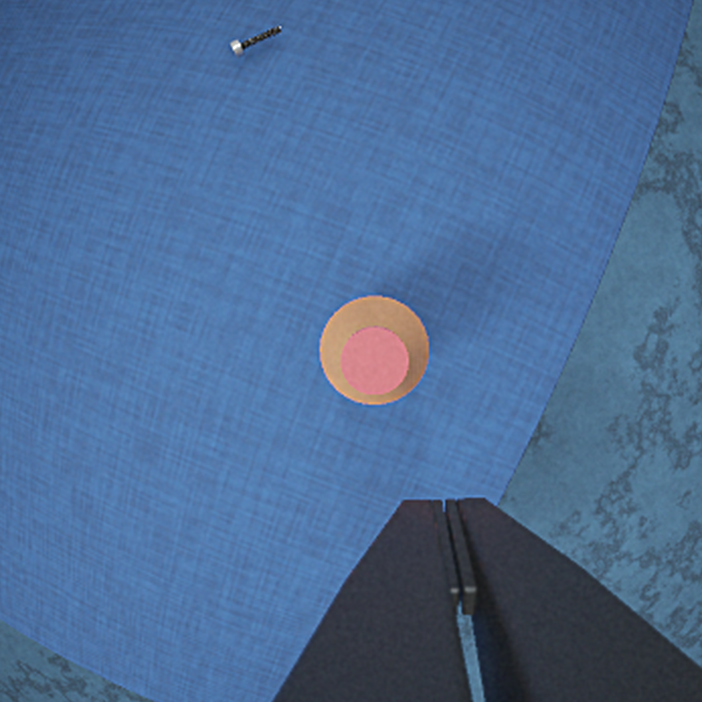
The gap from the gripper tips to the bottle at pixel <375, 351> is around 10.8 centimeters.
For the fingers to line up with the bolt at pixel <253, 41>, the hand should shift 12.1 centimeters to the left.
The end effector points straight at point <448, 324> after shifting 2.6 centimeters to the right and 2.2 centimeters up.
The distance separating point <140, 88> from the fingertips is 40.1 centimeters.
